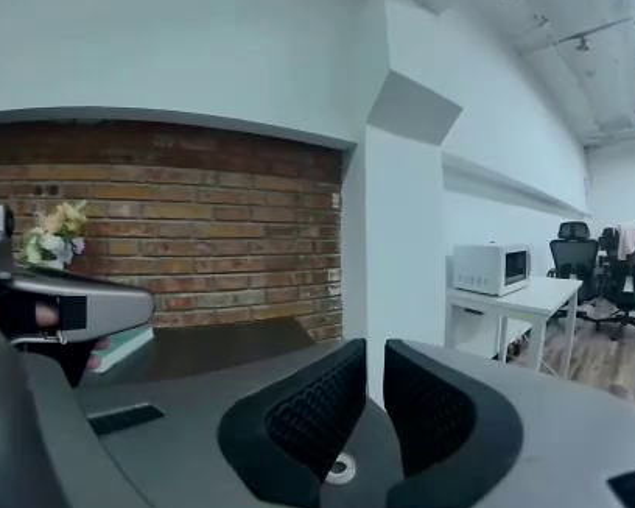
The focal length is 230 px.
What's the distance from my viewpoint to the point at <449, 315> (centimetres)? 110.1 centimetres.
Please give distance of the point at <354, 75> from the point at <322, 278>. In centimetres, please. 76.2 centimetres.
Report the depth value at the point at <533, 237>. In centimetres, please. 152.6 centimetres.
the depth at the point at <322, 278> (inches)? 34.4 inches.
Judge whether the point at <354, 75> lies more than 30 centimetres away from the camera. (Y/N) Y.
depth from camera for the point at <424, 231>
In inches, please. 31.4 inches.
